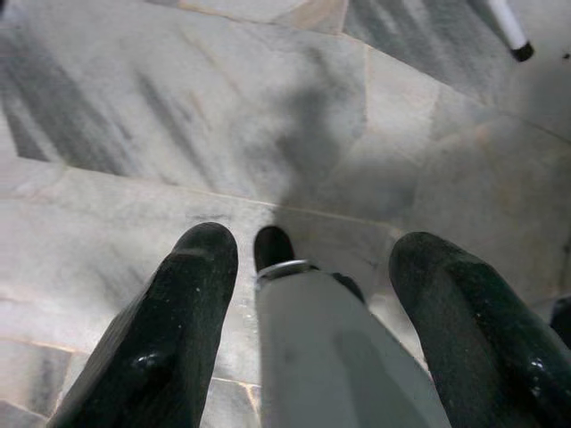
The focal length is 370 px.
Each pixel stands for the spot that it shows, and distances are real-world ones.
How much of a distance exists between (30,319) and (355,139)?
660 millimetres

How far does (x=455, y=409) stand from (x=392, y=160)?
61.4 cm

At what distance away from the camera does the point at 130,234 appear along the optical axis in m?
0.644

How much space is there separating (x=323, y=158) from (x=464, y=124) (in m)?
0.263

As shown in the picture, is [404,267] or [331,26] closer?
[404,267]

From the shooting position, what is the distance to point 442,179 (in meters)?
0.651

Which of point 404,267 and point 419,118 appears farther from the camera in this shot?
point 419,118

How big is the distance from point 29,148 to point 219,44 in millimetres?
386

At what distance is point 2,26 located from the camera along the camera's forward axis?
64.6 cm

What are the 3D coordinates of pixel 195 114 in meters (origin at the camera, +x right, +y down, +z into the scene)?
(-0.167, -0.180, 0.645)

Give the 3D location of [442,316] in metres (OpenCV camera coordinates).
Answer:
(0.031, 0.021, 0.075)

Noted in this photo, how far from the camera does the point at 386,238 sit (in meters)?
0.647

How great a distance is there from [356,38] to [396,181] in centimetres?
26.6

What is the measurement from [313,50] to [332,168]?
0.214 meters

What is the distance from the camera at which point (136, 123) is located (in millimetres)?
644

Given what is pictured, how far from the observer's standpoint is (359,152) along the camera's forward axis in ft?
2.127

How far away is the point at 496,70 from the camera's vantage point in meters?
0.655

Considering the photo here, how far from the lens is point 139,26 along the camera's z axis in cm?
64.6

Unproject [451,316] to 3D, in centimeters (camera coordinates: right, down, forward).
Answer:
(3.2, 2.0, 7.1)

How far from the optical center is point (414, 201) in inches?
25.57
